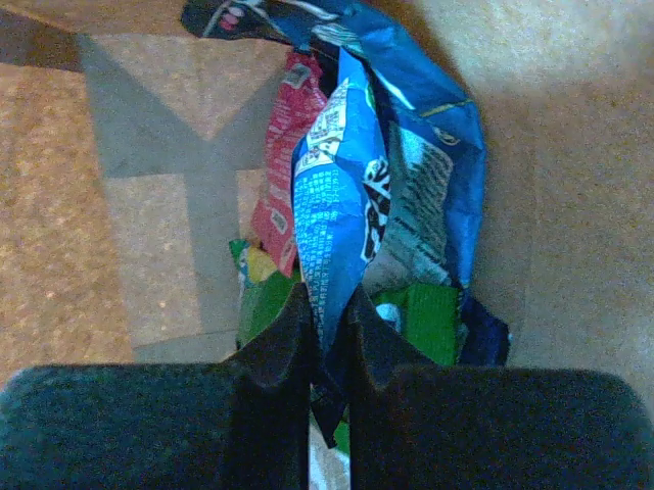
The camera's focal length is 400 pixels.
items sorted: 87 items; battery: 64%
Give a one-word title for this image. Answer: Wrappers
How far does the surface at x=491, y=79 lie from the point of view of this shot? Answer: 13.3cm
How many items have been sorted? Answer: 87 items have been sorted.
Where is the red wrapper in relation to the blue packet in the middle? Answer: The red wrapper is next to the blue packet, on its left.
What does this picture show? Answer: A dark two-fingered gripper is at a crinkled blue packet, with other colourful wrappers around it and cardboard-like brown surfaces nearby.
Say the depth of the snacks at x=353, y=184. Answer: 12.3cm
